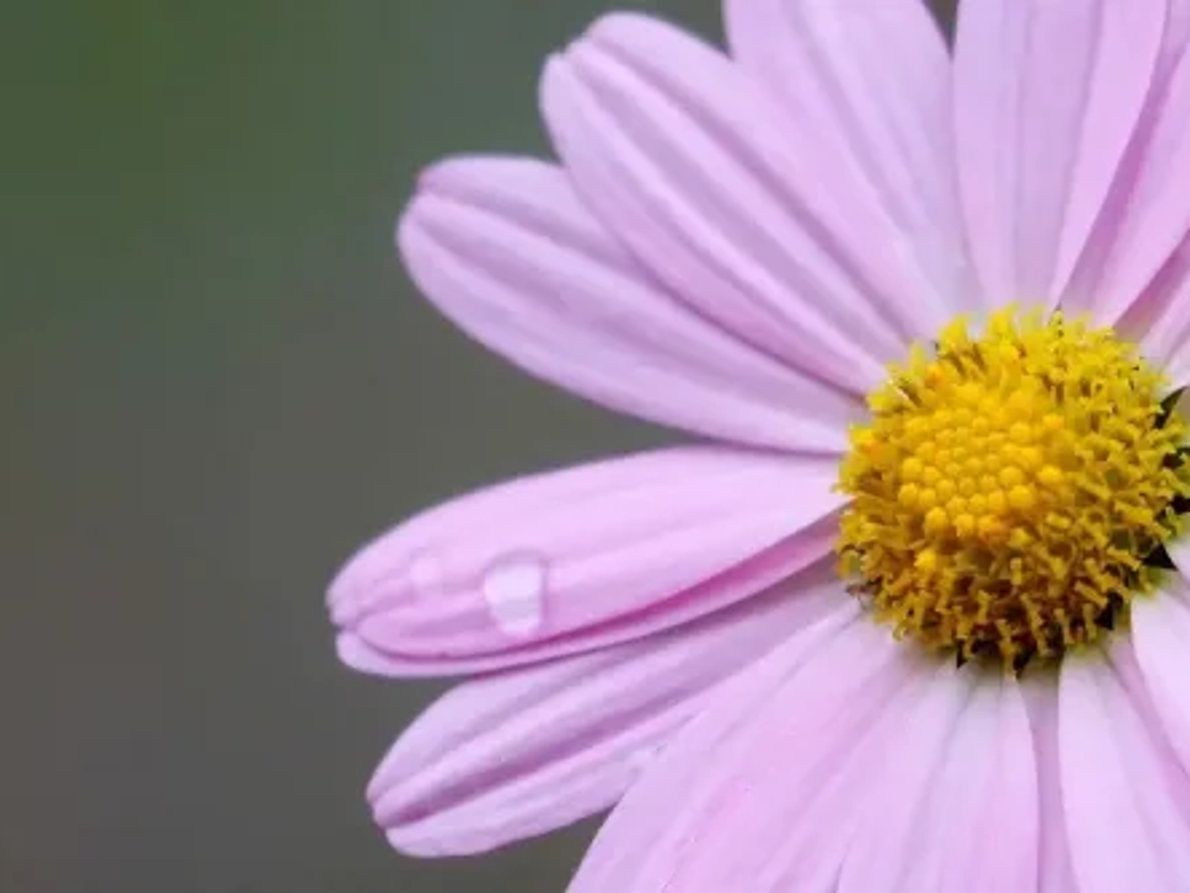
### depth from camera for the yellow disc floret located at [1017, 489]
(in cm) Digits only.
9.2

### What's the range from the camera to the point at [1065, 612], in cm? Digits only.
9.2

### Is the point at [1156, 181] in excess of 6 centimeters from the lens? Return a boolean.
True

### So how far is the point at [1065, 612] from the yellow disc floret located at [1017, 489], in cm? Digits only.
0.5

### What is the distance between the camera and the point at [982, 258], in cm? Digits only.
9.5

